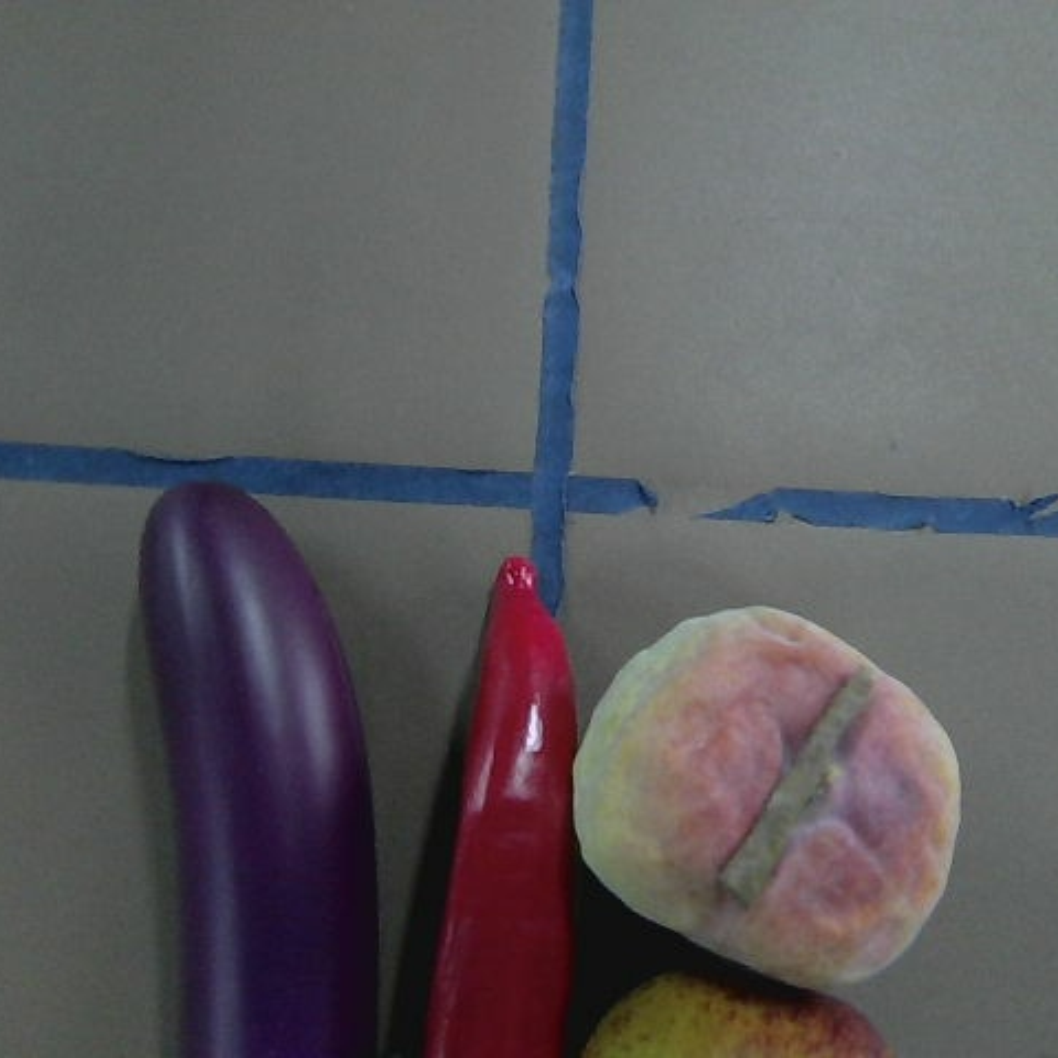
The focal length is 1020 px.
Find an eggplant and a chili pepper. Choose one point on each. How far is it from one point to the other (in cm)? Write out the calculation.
Eggplant: pixel (261, 726), depth ≈ 22.0 cm
Chili pepper: pixel (501, 986), depth ≈ 20.4 cm
Offset across the image ≈ 7.3 cm
Depth offset = 22.0 − 20.4 = 1.6 cm
Total distance = √(offset across the image² + depth offset²) = √(7.3² + 1.6²) = 7.5 cm
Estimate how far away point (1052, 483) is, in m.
0.278
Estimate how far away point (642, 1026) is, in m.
0.191
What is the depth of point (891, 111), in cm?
30.2
